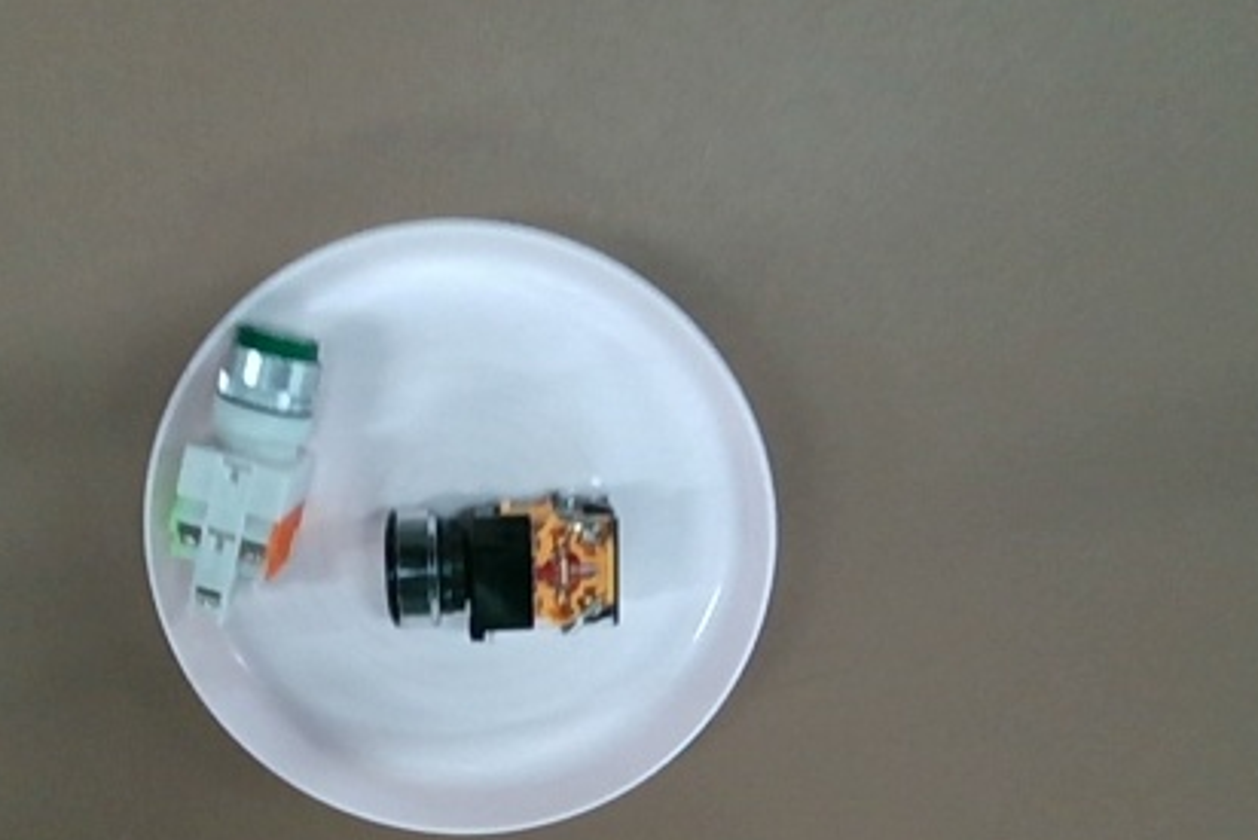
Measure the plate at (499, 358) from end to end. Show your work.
Physical size ≈ 18.6 cm
Edges: (145, 526), (774, 526)
Size in pixels = 774 - 145 = 629 px
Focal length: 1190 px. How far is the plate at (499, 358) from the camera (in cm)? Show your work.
Distance from the camera = focal length · physical size / size in pixels = 1190 · 18.6 / 629 = 35.2 cm
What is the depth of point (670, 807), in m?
0.387
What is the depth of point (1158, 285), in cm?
34.0
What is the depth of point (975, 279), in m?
0.341
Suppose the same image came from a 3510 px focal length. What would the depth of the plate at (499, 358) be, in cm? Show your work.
Distance from the camera = focal length · physical size / size in pixels = 3510 · 18.6 / 629 = 103.8 cm
